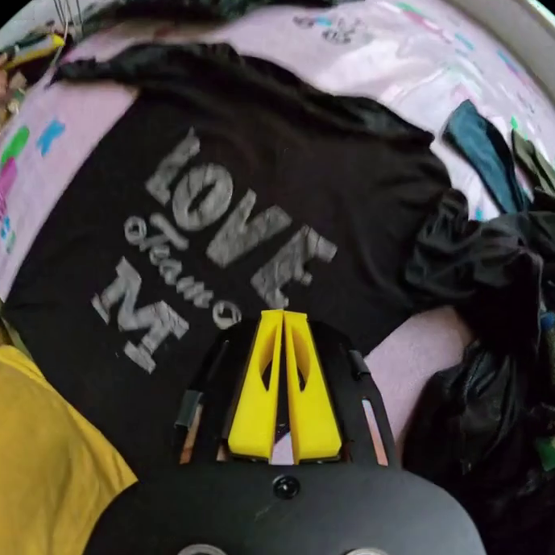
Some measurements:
Range to the spot at (281, 304) in inches? Return JSON.
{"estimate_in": 10.4}

How much is the distance from the spot at (341, 154) to the spot at (281, 304) in inches? Return JSON.
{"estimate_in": 8.1}

What's the z-distance of the spot at (350, 228) from the camera in inches? Return JSON.
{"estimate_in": 10.5}

What's the as-the-crow-flies distance from the spot at (384, 201) to the spot at (350, 228) in inches? Return JSON.
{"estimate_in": 2.5}

Quick one: depth of the spot at (440, 454) in inches? Return JSON.
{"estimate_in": 8.0}

what is distance of the spot at (208, 162) to the camera
Give it in inches. Return JSON.
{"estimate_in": 10.6}

